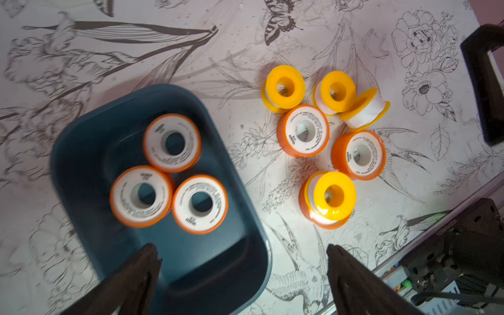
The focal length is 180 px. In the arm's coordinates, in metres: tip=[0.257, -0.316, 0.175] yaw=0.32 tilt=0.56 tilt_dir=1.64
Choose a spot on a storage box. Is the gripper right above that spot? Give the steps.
Storage box: pixel (81, 163)
Spot straight below the gripper: (227, 204)
Gap right in the image: about -0.164 m
Gap up in the image: about 0.048 m
Image right, in the arm's axes = (cos(yaw), sin(yaw)) = (cos(0.32), sin(0.32)) = (0.949, 0.315)
Image up, in the arm's axes = (-sin(yaw), cos(yaw)) = (-0.315, 0.949)
Move = gap right * image right + gap up * image up = -0.164 * (0.949, 0.315) + 0.048 * (-0.315, 0.949) = (-0.171, -0.006) m
Goal = tip + move = (0.257, -0.316) + (-0.171, -0.006) = (0.086, -0.322) m
Distance to move = sqrt((-0.171)^2 + (-0.006)^2) = 0.171 m
Lined up (within 0.02 m)? 0.171 >= 0.02, so no
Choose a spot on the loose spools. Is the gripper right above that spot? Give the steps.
Loose spools: pixel (302, 131)
Spot straight below the gripper: (227, 204)
Gap right in the image: about 0.117 m
Gap up in the image: about 0.097 m
Image right, in the arm's axes = (cos(yaw), sin(yaw)) = (cos(0.32), sin(0.32)) = (0.949, 0.315)
Image up, in the arm's axes = (-sin(yaw), cos(yaw)) = (-0.315, 0.949)
Move = gap right * image right + gap up * image up = 0.117 * (0.949, 0.315) + 0.097 * (-0.315, 0.949) = (0.080, 0.129) m
Goal = tip + move = (0.257, -0.316) + (0.080, 0.129) = (0.337, -0.187) m
Distance to move = sqrt(0.080^2 + 0.129^2) = 0.152 m
Lined up (within 0.02 m)? 0.152 >= 0.02, so no
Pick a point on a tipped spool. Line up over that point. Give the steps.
Tipped spool: pixel (365, 109)
Spot straight below the gripper: (227, 204)
Gap right in the image: about 0.180 m
Gap up in the image: about 0.116 m
Image right, in the arm's axes = (cos(yaw), sin(yaw)) = (cos(0.32), sin(0.32)) = (0.949, 0.315)
Image up, in the arm's axes = (-sin(yaw), cos(yaw)) = (-0.315, 0.949)
Move = gap right * image right + gap up * image up = 0.180 * (0.949, 0.315) + 0.116 * (-0.315, 0.949) = (0.134, 0.167) m
Goal = tip + move = (0.257, -0.316) + (0.134, 0.167) = (0.391, -0.149) m
Distance to move = sqrt(0.134^2 + 0.167^2) = 0.214 m
Lined up before moving (within 0.02 m)? 0.214 >= 0.02, so no
